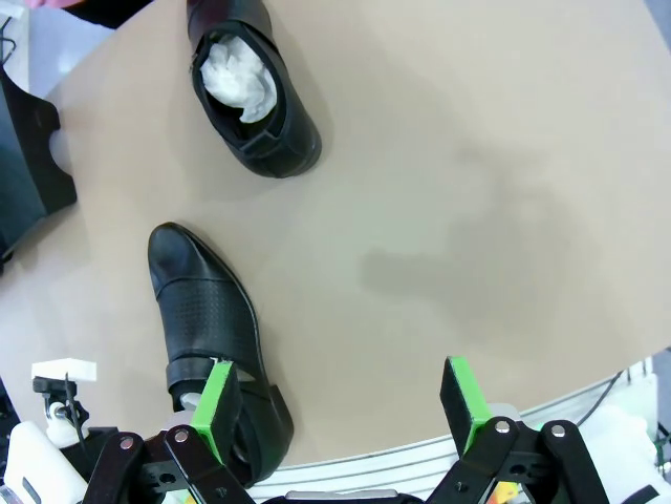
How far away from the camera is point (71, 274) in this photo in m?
0.44

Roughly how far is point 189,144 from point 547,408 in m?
0.56

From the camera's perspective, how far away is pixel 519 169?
307 millimetres

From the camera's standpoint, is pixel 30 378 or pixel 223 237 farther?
pixel 30 378

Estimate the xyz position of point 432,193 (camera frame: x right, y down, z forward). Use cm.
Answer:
(8.6, -5.9, 32.8)

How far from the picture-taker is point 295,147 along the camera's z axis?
0.28 meters

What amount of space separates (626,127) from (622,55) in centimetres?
7.9

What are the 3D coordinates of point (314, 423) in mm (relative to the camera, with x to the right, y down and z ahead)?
(-23, 177, 386)

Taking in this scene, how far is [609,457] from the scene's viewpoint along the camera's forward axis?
13.54 inches

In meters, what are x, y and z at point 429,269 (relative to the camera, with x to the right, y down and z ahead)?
(0.085, 0.009, 0.338)

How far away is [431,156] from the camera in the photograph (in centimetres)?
32.3

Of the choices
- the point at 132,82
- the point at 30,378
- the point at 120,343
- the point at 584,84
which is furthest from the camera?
the point at 30,378

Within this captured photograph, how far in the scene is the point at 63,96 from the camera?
0.41 meters

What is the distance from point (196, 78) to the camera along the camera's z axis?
28.1 cm

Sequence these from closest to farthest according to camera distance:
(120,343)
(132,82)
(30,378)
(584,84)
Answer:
(584,84) < (132,82) < (120,343) < (30,378)

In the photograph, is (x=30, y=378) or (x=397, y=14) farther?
(x=30, y=378)

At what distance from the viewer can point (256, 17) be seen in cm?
28.4

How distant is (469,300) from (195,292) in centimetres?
25.6

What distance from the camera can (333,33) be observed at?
1.067 feet

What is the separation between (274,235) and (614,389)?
0.50 meters

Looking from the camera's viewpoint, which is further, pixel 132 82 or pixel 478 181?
pixel 132 82

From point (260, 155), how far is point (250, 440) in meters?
0.24

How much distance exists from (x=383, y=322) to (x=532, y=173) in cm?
19.6
